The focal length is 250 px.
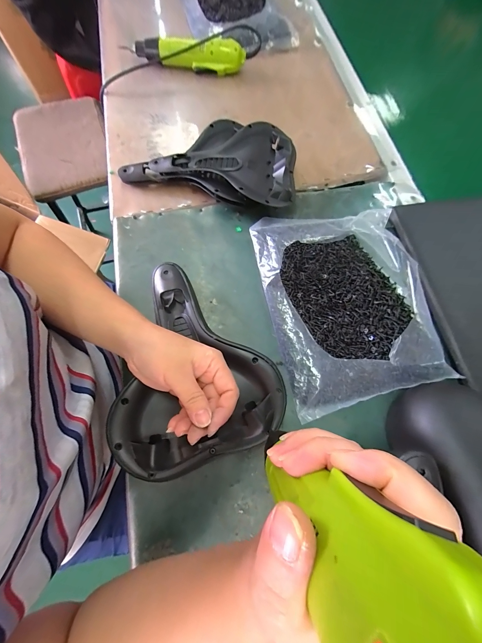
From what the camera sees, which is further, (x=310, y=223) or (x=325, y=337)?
(x=310, y=223)

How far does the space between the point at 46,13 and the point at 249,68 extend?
29.85 inches

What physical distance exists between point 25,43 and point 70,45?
2.169 feet

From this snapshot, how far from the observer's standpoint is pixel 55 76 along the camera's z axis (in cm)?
120.6

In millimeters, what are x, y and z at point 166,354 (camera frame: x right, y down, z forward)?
(-70, 31, 232)

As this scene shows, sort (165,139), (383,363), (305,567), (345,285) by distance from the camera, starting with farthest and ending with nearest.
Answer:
(165,139)
(345,285)
(383,363)
(305,567)

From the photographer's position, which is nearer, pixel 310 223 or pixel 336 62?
pixel 310 223

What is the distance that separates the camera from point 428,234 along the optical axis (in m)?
0.478

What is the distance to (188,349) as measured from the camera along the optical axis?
0.802 ft

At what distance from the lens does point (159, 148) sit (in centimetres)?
46.7

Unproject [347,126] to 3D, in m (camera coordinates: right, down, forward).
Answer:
(0.213, -0.391, 0.494)

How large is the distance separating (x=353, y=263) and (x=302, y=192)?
0.164 m

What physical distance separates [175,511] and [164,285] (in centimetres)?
27.8

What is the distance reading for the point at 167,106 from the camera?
1.596 ft

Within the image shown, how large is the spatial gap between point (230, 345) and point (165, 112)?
50.2 centimetres

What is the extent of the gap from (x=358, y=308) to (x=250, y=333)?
0.534ft

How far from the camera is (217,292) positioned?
379 mm

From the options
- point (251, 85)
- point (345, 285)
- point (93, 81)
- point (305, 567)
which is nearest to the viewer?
point (305, 567)

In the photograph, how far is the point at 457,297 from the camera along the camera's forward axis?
0.624 m

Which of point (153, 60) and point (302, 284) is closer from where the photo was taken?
point (302, 284)

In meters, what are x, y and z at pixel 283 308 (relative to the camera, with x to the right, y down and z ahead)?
(0.061, -0.019, 0.356)

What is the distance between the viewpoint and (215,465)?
314 millimetres

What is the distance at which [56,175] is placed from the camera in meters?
0.656
